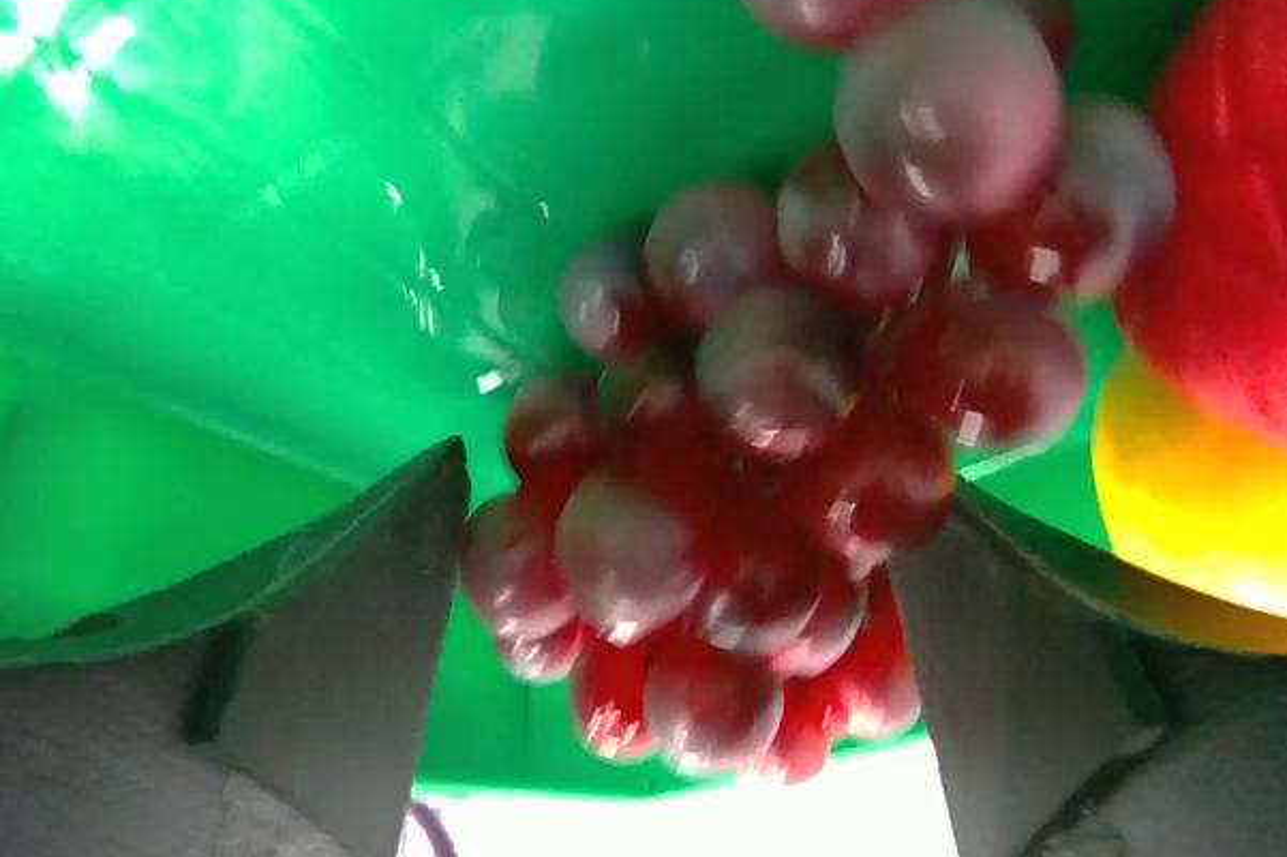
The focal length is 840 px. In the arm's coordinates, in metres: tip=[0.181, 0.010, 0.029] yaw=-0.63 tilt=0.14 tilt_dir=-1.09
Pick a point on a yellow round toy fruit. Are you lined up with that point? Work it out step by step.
Yellow round toy fruit: pixel (1253, 525)
Where the gripper would land: (670, 463)
Error right in the image ≈ 0.084 m
Error up in the image ≈ 0.018 m, ignoring height (the point only appears below the landing spot because of the viewpoint)
Image right, in the arm's axes = (cos(yaw), sin(yaw)) = (cos(-0.63), sin(-0.63)) = (0.808, -0.589)
Image up, in the arm's axes = (-sin(yaw), cos(yaw)) = (0.589, 0.808)
Move = error right × image right + error up × image up = 0.084 × (0.808, -0.589) + 0.018 × (0.589, 0.808) = (0.078, -0.035) m
Target = tip + move = (0.181, 0.010) + (0.078, -0.035) = (0.259, -0.025) m
Distance to move = √(0.078² + (-0.035)²) = 0.085 m
Lined up (within 0.02 m)? 0.085 ≥ 0.02, so no
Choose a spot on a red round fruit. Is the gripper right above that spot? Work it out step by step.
Red round fruit: pixel (510, 579)
Where the gripper would land: (670, 463)
Error right in the image ≈ -0.026 m
Error up in the image ≈ 0.018 m, ignoring height (the point only appears below the landing spot because of the viewpoint)
Image right, in the arm's axes = (cos(yaw), sin(yaw)) = (cos(-0.63), sin(-0.63)) = (0.808, -0.589)
Image up, in the arm's axes = (-sin(yaw), cos(yaw)) = (0.589, 0.808)
Move = error right × image right + error up × image up = -0.026 × (0.808, -0.589) + 0.018 × (0.589, 0.808) = (-0.010, 0.030) m
Target = tip + move = (0.181, 0.010) + (-0.010, 0.030) = (0.171, 0.040) m
Distance to move = √((-0.010)² + 0.030²) = 0.032 m
Lined up (within 0.02 m)? 0.032 ≥ 0.02, so no
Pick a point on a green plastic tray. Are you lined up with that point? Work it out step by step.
Green plastic tray: pixel (330, 86)
Where the gripper would land: (670, 463)
Error right in the image ≈ -0.039 m
Error up in the image ≈ 0.068 m
Image right, in the arm's axes = (cos(yaw), sin(yaw)) = (cos(-0.63), sin(-0.63)) = (0.808, -0.589)
Image up, in the arm's axes = (-sin(yaw), cos(yaw)) = (0.589, 0.808)
Move = error right × image right + error up × image up = -0.039 × (0.808, -0.589) + 0.068 × (0.589, 0.808) = (0.009, 0.078) m
Target = tip + move = (0.181, 0.010) + (0.009, 0.078) = (0.190, 0.088) m
Distance to move = √(0.009² + 0.078²) = 0.079 m
Lined up (within 0.02 m)? 0.079 ≥ 0.02, so no
